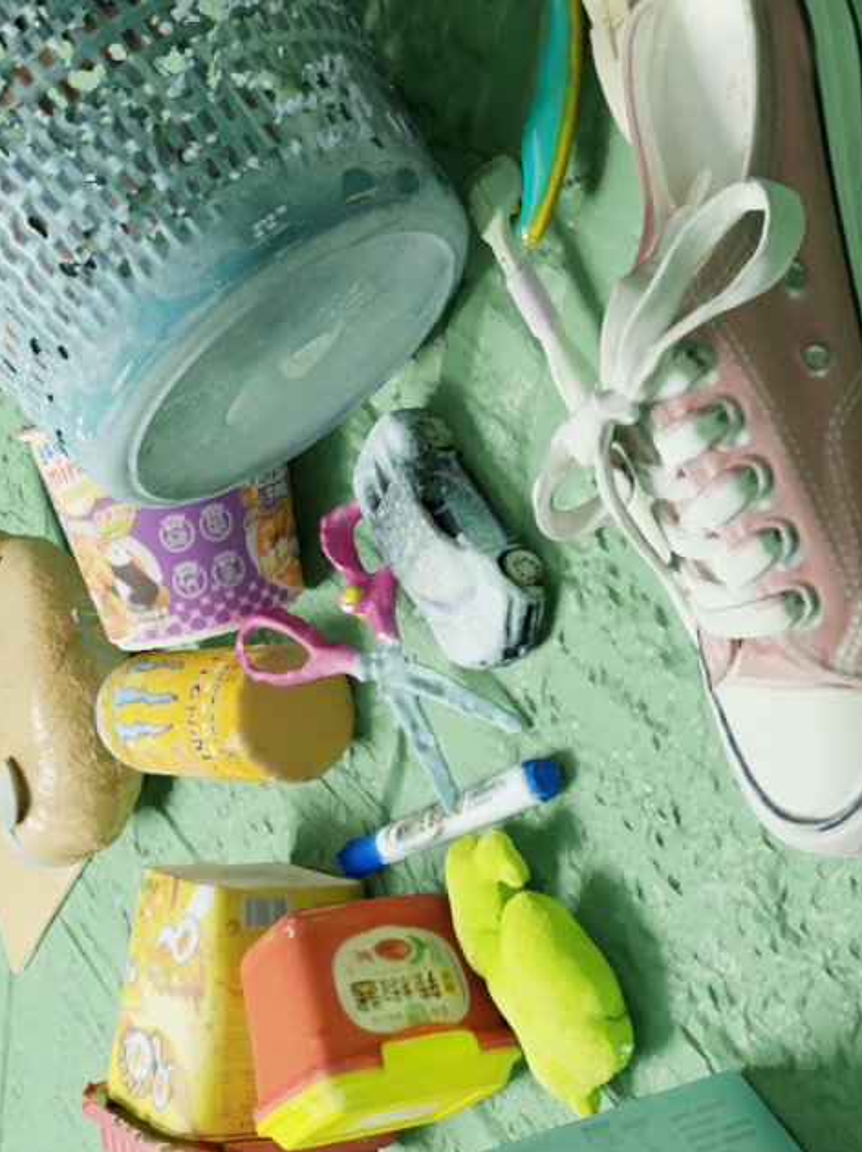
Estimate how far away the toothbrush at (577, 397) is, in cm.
52.3
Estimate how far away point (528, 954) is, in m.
0.574
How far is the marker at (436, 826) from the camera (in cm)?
63.9
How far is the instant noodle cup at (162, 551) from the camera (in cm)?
69.3
